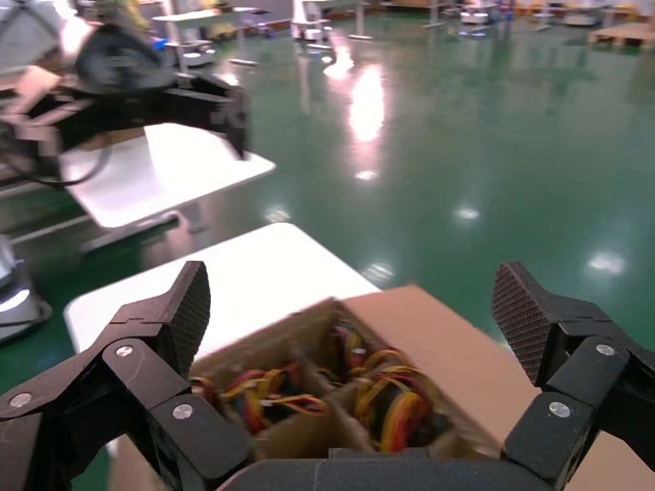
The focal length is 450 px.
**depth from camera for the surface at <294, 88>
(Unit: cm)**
463 cm

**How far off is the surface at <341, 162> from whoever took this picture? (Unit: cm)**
309 cm

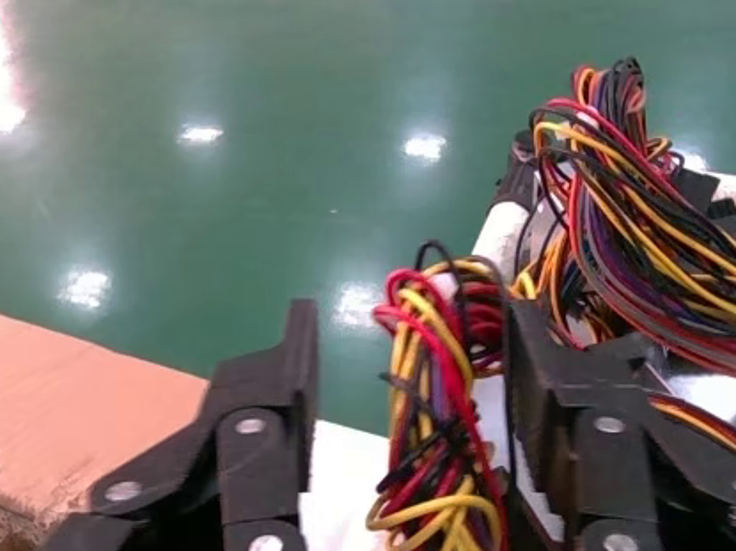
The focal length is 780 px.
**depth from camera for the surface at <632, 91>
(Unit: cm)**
26 cm

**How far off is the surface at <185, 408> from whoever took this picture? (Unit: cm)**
43 cm

